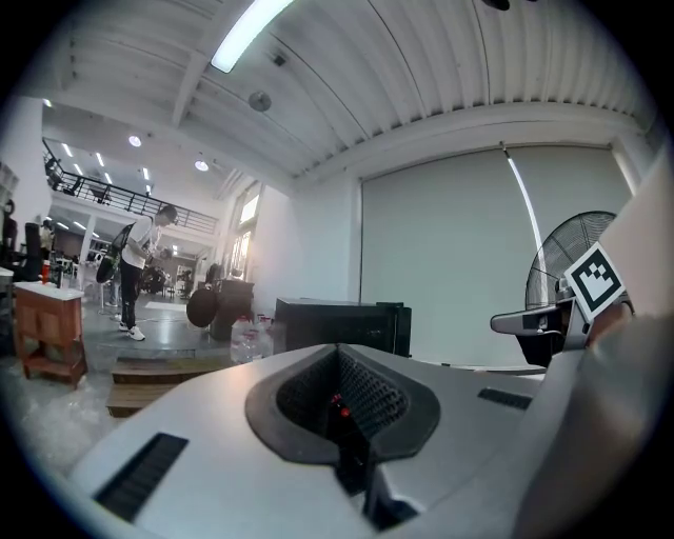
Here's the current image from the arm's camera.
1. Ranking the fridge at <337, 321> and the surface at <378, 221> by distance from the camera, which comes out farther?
the surface at <378, 221>
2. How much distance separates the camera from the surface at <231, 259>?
479 centimeters
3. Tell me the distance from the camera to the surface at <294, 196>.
266 centimeters
